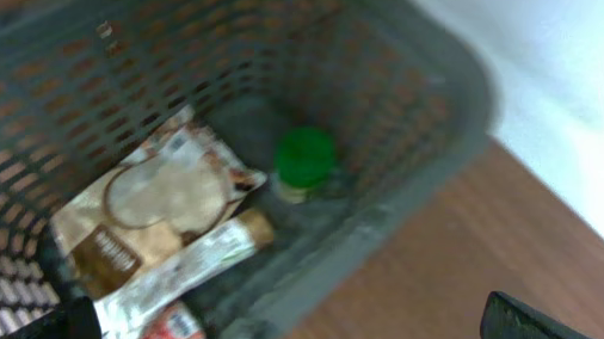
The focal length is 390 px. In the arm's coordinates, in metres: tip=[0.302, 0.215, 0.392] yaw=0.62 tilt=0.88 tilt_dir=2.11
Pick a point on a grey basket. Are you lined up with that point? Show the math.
Grey basket: at (283, 44)
Going straight down, the gripper lands at: (268, 335)
Error right in the image ≈ 0.012 m
Error up in the image ≈ 0.320 m
Image right, in the arm's axes = (cos(yaw), sin(yaw)) = (cos(0.62), sin(0.62)) = (0.814, 0.581)
Image up, in the arm's axes = (-sin(yaw), cos(yaw)) = (-0.581, 0.814)
Move = error right × image right + error up × image up = 0.012 × (0.814, 0.581) + 0.320 × (-0.581, 0.814) = (-0.176, 0.267) m
New position = tip + move = (0.302, 0.215) + (-0.176, 0.267) = (0.126, 0.482) m
Length of the move = √((-0.176)² + 0.267²) = 0.320 m
Lined up (within 0.02 m)? 0.320 ≥ 0.02, so no
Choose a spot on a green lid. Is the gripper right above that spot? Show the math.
Green lid: at (304, 161)
Going straight down, the gripper lands at: (268, 335)
Error right in the image ≈ 0.042 m
Error up in the image ≈ 0.190 m
Image right, in the arm's axes = (cos(yaw), sin(yaw)) = (cos(0.62), sin(0.62)) = (0.814, 0.581)
Image up, in the arm's axes = (-sin(yaw), cos(yaw)) = (-0.581, 0.814)
Move = error right × image right + error up × image up = 0.042 × (0.814, 0.581) + 0.190 × (-0.581, 0.814) = (-0.076, 0.179) m
New position = tip + move = (0.302, 0.215) + (-0.076, 0.179) = (0.226, 0.394) m
Length of the move = √((-0.076)² + 0.179²) = 0.194 m
Lined up (within 0.02 m)? 0.194 ≥ 0.02, so no
